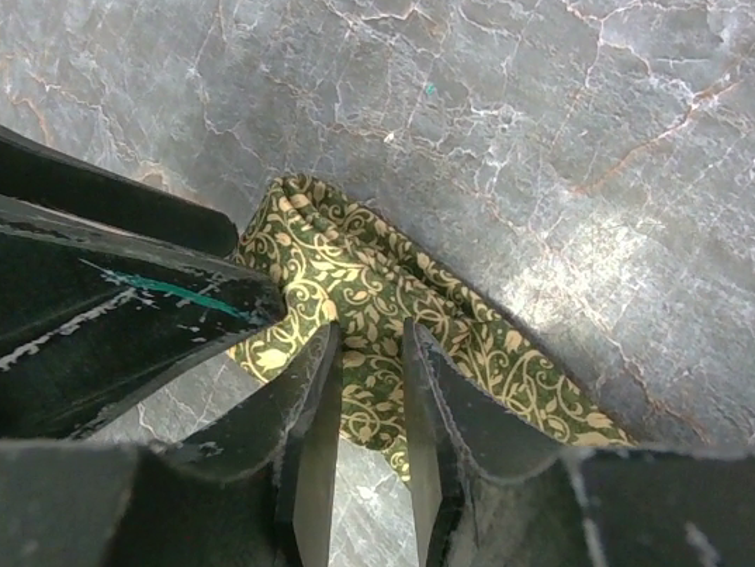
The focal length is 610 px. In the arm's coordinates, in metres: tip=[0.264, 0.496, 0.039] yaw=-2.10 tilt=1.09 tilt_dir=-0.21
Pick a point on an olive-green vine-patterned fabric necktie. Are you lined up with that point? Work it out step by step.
Olive-green vine-patterned fabric necktie: at (357, 279)
Spot straight below the gripper: (377, 336)
Offset right in the picture ≈ -0.005 m
Offset up in the picture ≈ 0.014 m
Picture right, in the arm's axes = (cos(yaw), sin(yaw)) = (cos(-2.10), sin(-2.10)) = (-0.505, -0.863)
Picture up, in the arm's axes = (-sin(yaw), cos(yaw)) = (0.863, -0.505)
Move = offset right * picture right + offset up * picture up = -0.005 * (-0.505, -0.863) + 0.014 * (0.863, -0.505) = (0.015, -0.003) m
Goal = tip + move = (0.264, 0.496) + (0.015, -0.003) = (0.279, 0.493) m
Distance to move = sqrt(0.015^2 + (-0.003)^2) = 0.015 m
Lined up (within 0.02 m)? 0.015 < 0.02, so yes
